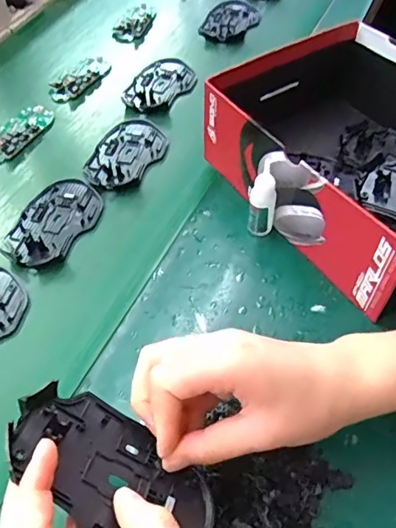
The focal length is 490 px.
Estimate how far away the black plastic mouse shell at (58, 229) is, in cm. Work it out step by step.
Endpoints: (90, 185), (15, 263)
Physical size ≈ 10.2 cm
Size in the image = √((90 − 15)² + (263 − 185)²) = 108 px
Depth = focal length × physical size ÷ size in the image = 490 × 10.2 ÷ 108 = 46.3 cm
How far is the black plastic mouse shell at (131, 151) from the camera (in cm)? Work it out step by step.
Endpoints: (155, 125), (94, 186)
Physical size ≈ 9.2 cm
Size in the image = √((155 − 94)² + (186 − 125)²) = 86 px
Depth = focal length × physical size ÷ size in the image = 490 × 9.2 ÷ 86 = 52.4 cm
